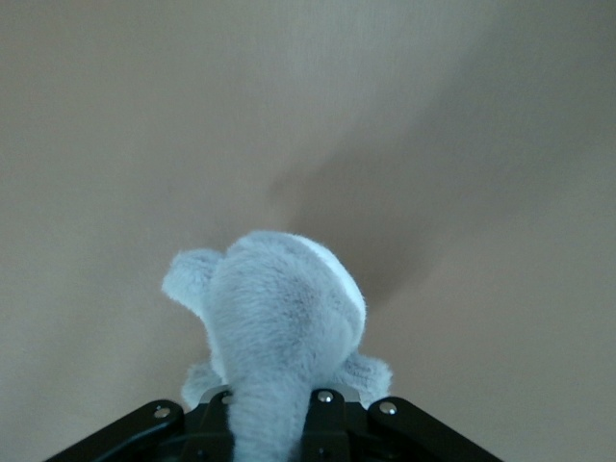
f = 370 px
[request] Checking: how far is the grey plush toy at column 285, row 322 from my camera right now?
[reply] The grey plush toy at column 285, row 322 sits about 128 millimetres away.
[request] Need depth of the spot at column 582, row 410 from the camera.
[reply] Maybe 249 millimetres.
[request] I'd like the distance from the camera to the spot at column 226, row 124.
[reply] About 216 millimetres.
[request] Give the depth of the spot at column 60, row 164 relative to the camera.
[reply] 225 millimetres from the camera.
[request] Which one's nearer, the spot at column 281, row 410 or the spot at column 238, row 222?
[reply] the spot at column 281, row 410
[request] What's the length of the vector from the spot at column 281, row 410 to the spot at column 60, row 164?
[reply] roughly 210 millimetres
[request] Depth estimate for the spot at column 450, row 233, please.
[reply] Its depth is about 225 millimetres.
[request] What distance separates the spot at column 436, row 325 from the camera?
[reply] Depth: 240 millimetres.
